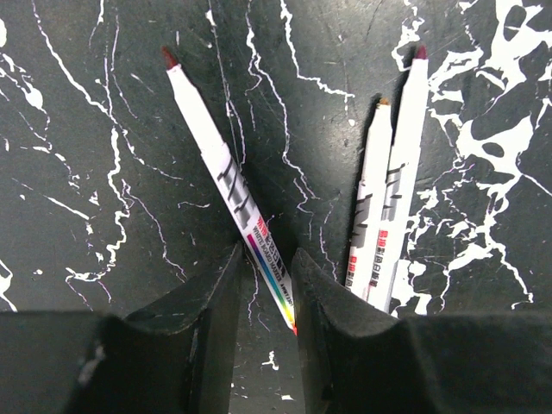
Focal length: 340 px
In terms of distance to the camera, which is greater: the spot at (x=325, y=15) or the spot at (x=35, y=254)?
Answer: The spot at (x=35, y=254) is further away.
Where along the depth axis is the spot at (x=413, y=110), counting from the camera?
Answer: 115 millimeters, roughly.
Give me the depth of the spot at (x=51, y=308).
Answer: 167 millimeters or so.
How far back from the lens is the spot at (x=188, y=148)?
Answer: Close to 127 millimeters.
Which one is less deep in the scene, the spot at (x=412, y=297) or the spot at (x=324, y=285)?
Answer: It looks like the spot at (x=324, y=285) is nearer.
How far is the spot at (x=412, y=297) located from the spot at (x=51, y=308)?
Answer: 178 millimeters or so.
How far is the spot at (x=325, y=15) to the spot at (x=188, y=148)?
Answer: Looks like 65 millimeters.
